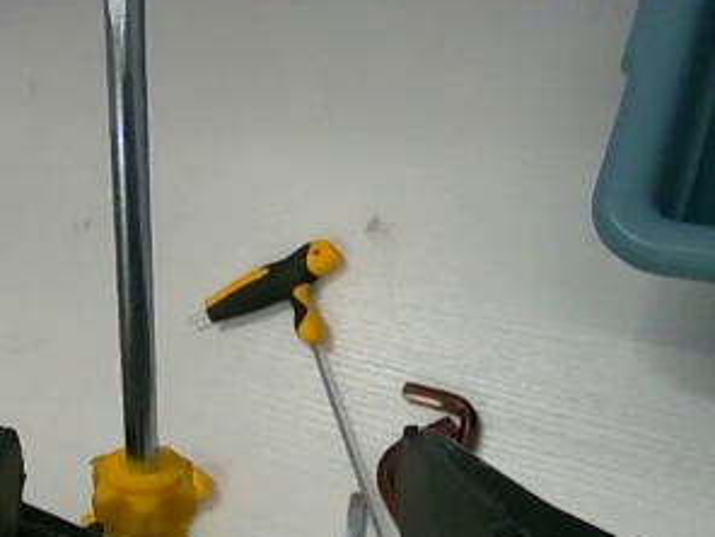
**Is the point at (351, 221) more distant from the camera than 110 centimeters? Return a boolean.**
false

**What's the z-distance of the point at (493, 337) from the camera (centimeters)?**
I'd estimate 46.8 centimeters.

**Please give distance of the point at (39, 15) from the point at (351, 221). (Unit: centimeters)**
Roughly 32.5 centimeters in a straight line.

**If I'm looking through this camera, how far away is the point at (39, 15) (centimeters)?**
It's roughly 68.4 centimeters from the lens.

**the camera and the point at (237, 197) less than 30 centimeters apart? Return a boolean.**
false

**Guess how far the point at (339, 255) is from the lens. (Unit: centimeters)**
Somewhere near 50.9 centimeters.

